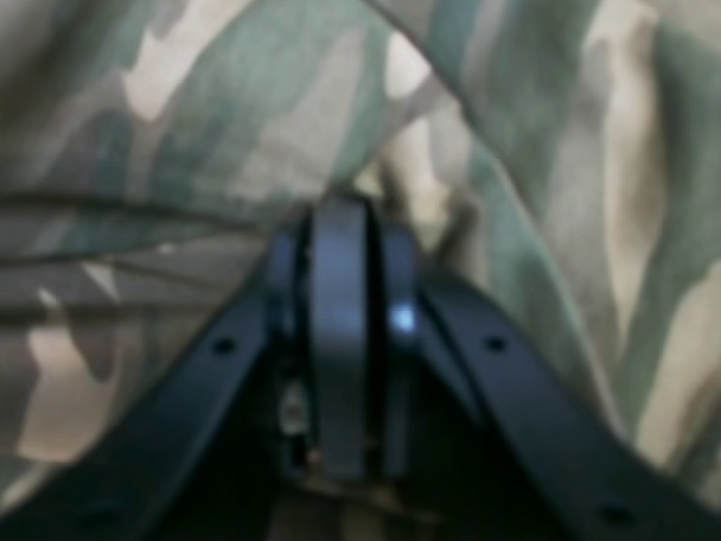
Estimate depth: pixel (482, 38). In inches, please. The depth is 4.3 in.
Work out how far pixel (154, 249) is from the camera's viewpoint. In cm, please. Around 11.4 cm.
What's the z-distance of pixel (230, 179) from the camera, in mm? 108 mm, roughly.
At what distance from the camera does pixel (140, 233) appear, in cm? I'd estimate 11.4 cm.
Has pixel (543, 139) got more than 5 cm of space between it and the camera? Yep
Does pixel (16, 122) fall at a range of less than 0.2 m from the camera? Yep
